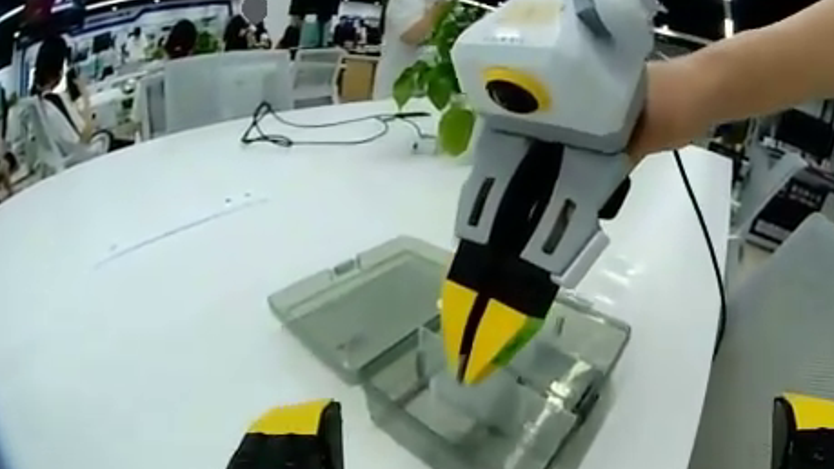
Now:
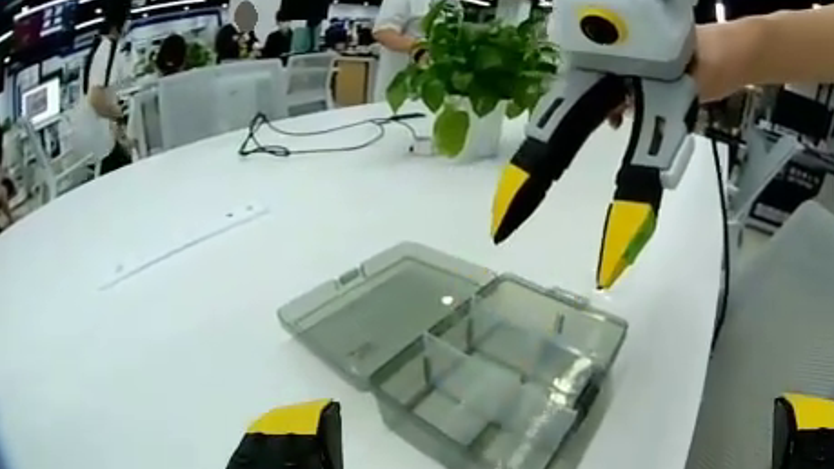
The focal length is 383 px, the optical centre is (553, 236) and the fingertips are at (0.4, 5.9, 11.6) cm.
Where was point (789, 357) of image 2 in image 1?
[792, 368]
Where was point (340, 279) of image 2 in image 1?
[335, 269]
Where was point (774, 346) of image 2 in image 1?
[777, 357]
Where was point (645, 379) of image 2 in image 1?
[646, 385]
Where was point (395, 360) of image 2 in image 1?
[386, 355]
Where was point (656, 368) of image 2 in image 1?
[658, 374]
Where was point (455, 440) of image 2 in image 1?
[446, 440]
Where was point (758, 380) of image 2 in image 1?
[760, 393]
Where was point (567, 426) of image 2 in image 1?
[565, 432]
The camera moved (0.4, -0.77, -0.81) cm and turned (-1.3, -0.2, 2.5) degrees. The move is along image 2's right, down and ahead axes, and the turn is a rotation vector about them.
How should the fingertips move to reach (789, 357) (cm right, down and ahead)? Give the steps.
In image 1: (792, 368)
Lens distortion: too large to triangulate
Estimated depth ~ 25.5 cm
Right of the camera ~ 19.0 cm
Down from the camera ~ 9.7 cm
Offset = (right, down, depth) - fingertips = (19.0, 9.7, 25.5) - (0.4, 5.9, 11.6) = (18.6, 3.8, 13.9) cm
Between the fingers? no
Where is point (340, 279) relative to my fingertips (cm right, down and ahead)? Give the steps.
In image 1: (335, 269)
Lens distortion: too large to triangulate
Estimated depth ~ 29.4 cm
Right of the camera ~ -18.4 cm
Down from the camera ~ 3.7 cm
Offset = (right, down, depth) - fingertips = (-18.4, 3.7, 29.4) - (0.4, 5.9, 11.6) = (-18.8, -2.2, 17.8) cm
Between the fingers? no
